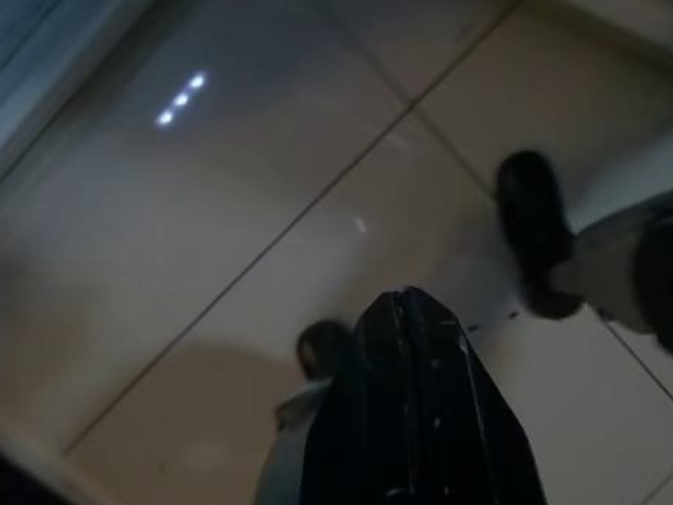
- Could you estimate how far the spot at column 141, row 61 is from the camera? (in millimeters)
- about 565 mm
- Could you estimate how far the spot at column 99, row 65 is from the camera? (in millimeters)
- about 559 mm
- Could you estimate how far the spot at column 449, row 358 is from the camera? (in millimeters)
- about 82 mm
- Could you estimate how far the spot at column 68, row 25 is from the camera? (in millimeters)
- about 467 mm
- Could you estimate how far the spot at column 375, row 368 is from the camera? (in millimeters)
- about 82 mm
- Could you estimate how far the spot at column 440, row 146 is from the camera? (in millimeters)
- about 612 mm
